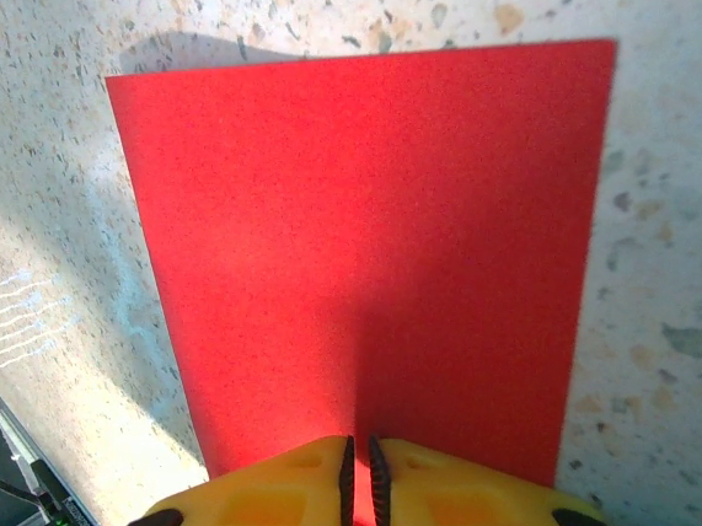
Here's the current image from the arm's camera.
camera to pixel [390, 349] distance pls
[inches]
3.1 inches

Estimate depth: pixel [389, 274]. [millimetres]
74 millimetres

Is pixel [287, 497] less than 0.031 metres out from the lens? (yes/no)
no

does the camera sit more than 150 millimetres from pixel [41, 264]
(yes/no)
yes

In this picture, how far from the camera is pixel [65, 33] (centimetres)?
11.8 centimetres

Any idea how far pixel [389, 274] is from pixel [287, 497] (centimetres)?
3.6 centimetres

